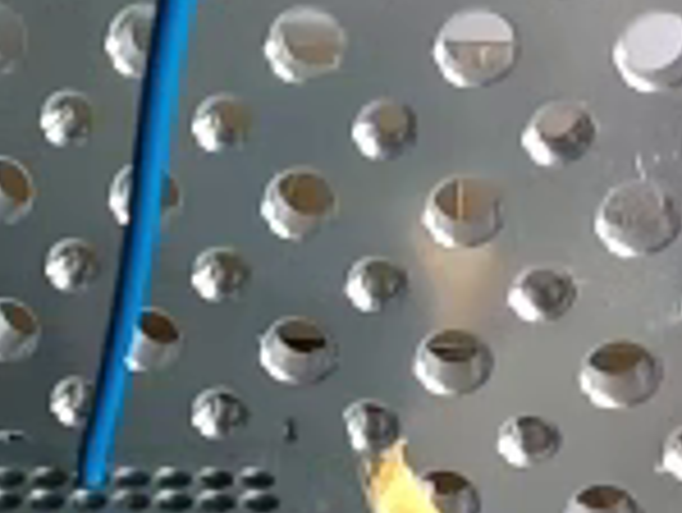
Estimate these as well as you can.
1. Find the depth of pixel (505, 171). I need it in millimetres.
174 millimetres
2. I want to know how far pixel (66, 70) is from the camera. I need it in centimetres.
17.3 centimetres
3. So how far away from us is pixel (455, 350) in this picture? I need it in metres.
0.186 metres
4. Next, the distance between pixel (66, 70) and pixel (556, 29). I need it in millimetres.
59 millimetres
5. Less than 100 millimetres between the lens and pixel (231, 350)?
no
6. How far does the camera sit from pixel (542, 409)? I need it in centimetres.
18.3 centimetres
